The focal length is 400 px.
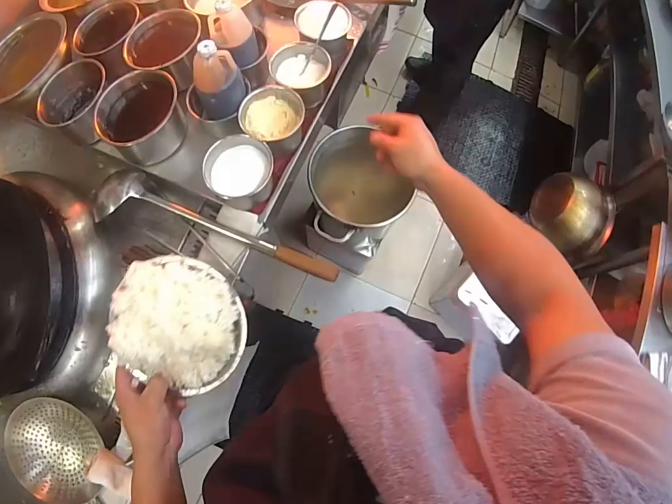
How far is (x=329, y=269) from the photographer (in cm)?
68.8

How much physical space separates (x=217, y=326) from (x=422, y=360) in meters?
0.23

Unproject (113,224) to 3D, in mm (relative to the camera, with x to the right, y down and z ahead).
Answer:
(-478, -57, 764)

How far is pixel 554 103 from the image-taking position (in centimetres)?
175.1

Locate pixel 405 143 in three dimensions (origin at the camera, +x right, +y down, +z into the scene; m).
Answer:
(0.092, -0.142, 0.504)

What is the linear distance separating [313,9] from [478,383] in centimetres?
77.1

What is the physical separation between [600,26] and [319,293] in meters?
2.05

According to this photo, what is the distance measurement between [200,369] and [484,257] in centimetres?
35.1

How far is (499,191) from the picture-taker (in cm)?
161.0

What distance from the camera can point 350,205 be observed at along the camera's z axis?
3.359 ft

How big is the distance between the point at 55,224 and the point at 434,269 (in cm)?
128.9

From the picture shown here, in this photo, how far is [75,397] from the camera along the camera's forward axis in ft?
2.13

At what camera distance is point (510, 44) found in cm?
184.1

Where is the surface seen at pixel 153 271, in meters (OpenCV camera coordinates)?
(-0.211, 0.024, 0.430)

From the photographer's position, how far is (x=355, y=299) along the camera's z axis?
1.49 m

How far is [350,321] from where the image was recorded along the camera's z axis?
32.3 cm

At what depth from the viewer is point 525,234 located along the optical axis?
40.4cm

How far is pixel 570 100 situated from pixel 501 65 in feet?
1.34
